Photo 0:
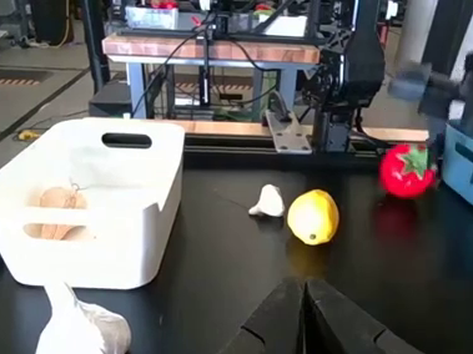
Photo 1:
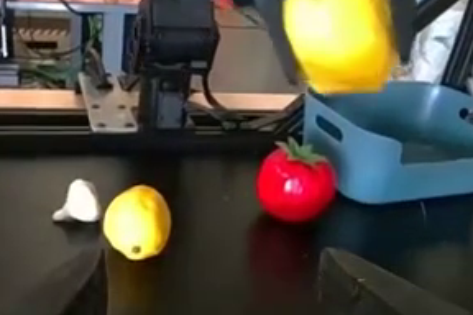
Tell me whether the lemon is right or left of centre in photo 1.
left
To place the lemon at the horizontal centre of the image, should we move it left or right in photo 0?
left
